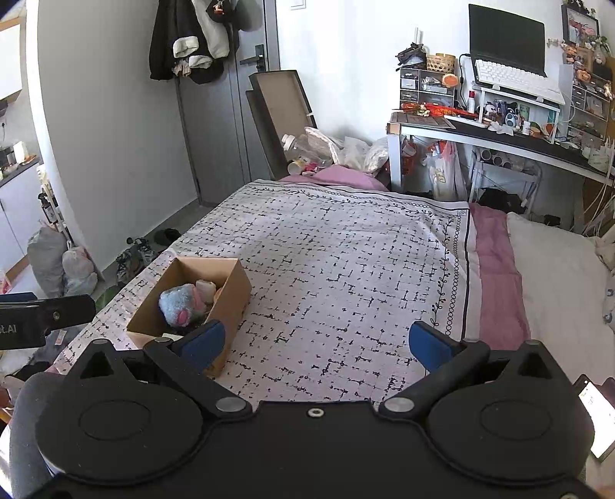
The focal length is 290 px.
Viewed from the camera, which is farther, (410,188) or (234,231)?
(410,188)

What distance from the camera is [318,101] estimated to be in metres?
1.27

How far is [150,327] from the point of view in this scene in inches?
17.59

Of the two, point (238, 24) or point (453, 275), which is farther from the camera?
point (238, 24)

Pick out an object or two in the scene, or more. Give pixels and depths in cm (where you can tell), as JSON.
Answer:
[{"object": "bedspread", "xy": [346, 269], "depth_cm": 59.8}, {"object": "phone", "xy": [596, 418]}, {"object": "pink sheet", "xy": [496, 265], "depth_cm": 55.7}, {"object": "blue plush", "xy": [179, 303], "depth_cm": 45.2}]

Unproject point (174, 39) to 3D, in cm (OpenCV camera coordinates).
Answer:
(-71.7, -108.8, 102.0)

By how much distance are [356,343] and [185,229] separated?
62.90 inches

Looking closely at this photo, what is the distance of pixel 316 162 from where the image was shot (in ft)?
3.83

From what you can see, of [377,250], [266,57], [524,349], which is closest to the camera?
[524,349]

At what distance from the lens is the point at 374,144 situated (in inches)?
42.38

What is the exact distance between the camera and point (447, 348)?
9.0 centimetres

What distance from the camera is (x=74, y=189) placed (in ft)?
3.47

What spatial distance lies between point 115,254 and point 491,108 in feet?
6.52

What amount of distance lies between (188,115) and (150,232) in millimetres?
800

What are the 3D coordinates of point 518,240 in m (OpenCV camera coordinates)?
(0.551, -0.036, 0.640)

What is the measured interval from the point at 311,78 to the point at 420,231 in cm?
98.7

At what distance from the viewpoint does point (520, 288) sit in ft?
1.56

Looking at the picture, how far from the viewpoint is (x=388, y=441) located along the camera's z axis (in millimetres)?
45
